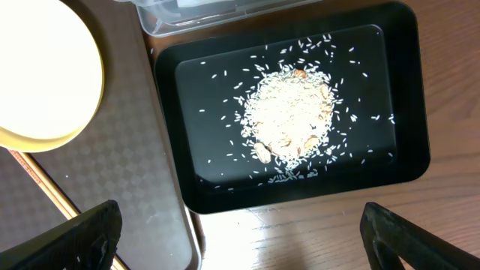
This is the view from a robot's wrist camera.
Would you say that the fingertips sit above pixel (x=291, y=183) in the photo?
no
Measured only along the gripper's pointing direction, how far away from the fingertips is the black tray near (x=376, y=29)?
9.1 inches
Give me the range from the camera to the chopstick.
12.3 inches
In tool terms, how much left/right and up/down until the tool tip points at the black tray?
right 6.2 inches, then up 2.6 inches
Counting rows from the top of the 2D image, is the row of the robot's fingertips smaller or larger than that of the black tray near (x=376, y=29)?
larger
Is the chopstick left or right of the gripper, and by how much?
left 10.3 inches
